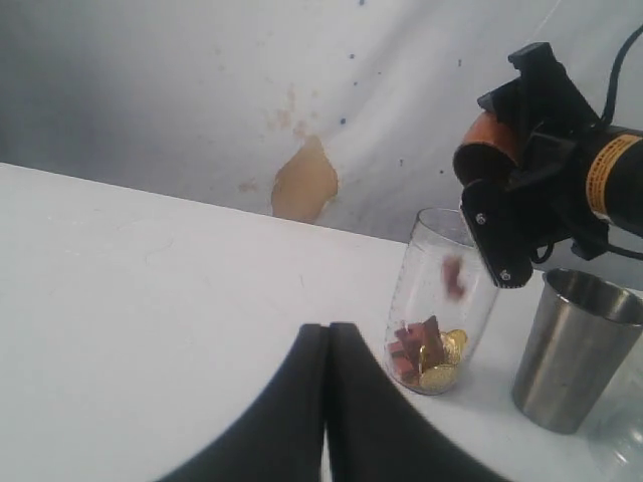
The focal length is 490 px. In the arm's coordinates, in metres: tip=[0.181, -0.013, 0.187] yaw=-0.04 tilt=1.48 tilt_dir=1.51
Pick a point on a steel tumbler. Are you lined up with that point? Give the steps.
Steel tumbler: pixel (575, 346)
Where the gripper would land if lowered straight down: below the picture
Error right in the picture ≈ 0.237 m
Error up in the picture ≈ 0.217 m
Picture right, in the arm's axes = (cos(yaw), sin(yaw)) = (cos(-0.04), sin(-0.04)) = (0.999, -0.040)
Picture up, in the arm's axes = (-sin(yaw), cos(yaw)) = (0.040, 0.999)
Move = error right × picture right + error up × picture up = 0.237 × (0.999, -0.040) + 0.217 × (0.040, 0.999) = (0.245, 0.207) m
Goal = tip + move = (0.181, -0.013) + (0.245, 0.207) = (0.426, 0.194) m
Distance to move = √(0.245² + 0.207²) = 0.321 m
Lined up (within 0.02 m)? 0.321 ≥ 0.02, so no
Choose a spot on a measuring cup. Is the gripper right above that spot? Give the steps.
Measuring cup: pixel (437, 302)
Where the gripper would land if lowered straight down: below the picture
Error right in the picture ≈ 0.125 m
Error up in the picture ≈ 0.234 m
Picture right, in the arm's axes = (cos(yaw), sin(yaw)) = (cos(-0.04), sin(-0.04)) = (0.999, -0.040)
Picture up, in the arm's axes = (-sin(yaw), cos(yaw)) = (0.040, 0.999)
Move = error right × picture right + error up × picture up = 0.125 × (0.999, -0.040) + 0.234 × (0.040, 0.999) = (0.134, 0.229) m
Goal = tip + move = (0.181, -0.013) + (0.134, 0.229) = (0.315, 0.216) m
Distance to move = √(0.134² + 0.229²) = 0.265 m
Lined up (within 0.02 m)? 0.265 ≥ 0.02, so no
